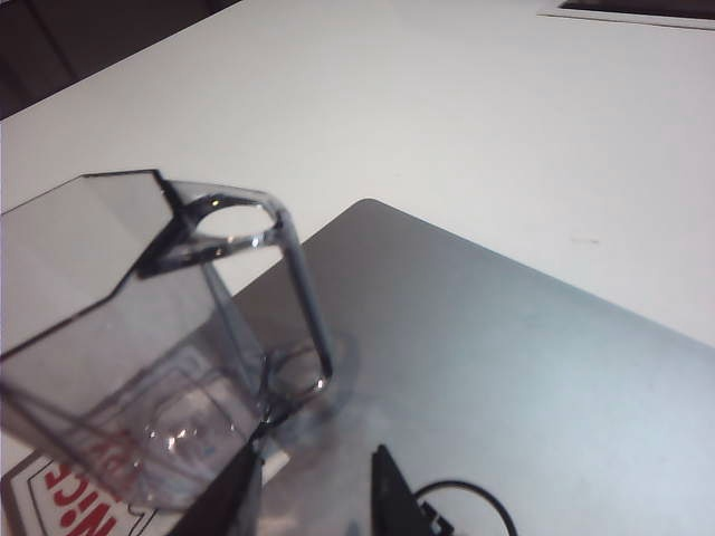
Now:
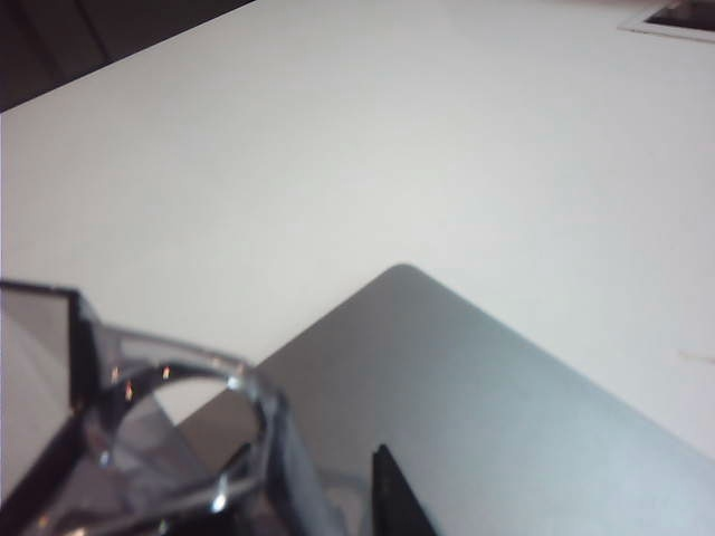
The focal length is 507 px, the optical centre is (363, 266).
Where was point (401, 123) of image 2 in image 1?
[361, 103]
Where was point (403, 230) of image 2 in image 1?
[366, 183]
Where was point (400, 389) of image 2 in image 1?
[366, 280]
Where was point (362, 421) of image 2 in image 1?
[340, 303]
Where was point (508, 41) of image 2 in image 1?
[448, 31]
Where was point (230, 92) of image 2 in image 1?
[209, 88]
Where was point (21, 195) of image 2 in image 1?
[30, 188]
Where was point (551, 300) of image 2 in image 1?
[479, 220]
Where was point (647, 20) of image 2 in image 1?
[561, 6]
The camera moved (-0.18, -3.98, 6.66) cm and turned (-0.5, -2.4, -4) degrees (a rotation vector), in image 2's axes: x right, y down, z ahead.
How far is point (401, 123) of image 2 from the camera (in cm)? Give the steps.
Same point in image 1: (361, 103)
Lens distortion: small
Corrected for the turn = (361, 103) rotated by (0.5, 2.4, 4) degrees = (394, 99)
Parallax in y = 99 − 123 = -24 px
Pixels from centre = 99 − 266 = -167 px
Depth = (focal length × move down − pixels from centre × move ahead) / parallax = (507 × (-3.98) − (-167) × 6.66) / (-24) = (-2017.86 − (-1112.22)) / (-24) = -905.64 / (-24) = 37.7 cm
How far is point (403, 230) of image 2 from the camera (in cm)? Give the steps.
Same point in image 1: (366, 183)
Lens distortion: small
Corrected for the turn = (366, 183) rotated by (0.5, 2.4, 4) degrees = (393, 179)
Parallax in y = 179 − 230 = -51 px
Pixels from centre = 179 − 266 = -87 px
Depth = (focal length × move down − pixels from centre × move ahead) / parallax = (507 × (-3.98) − (-87) × 6.66) / (-51) = (-2017.86 − (-579.42)) / (-51) = -1438.44 / (-51) = 28.2 cm
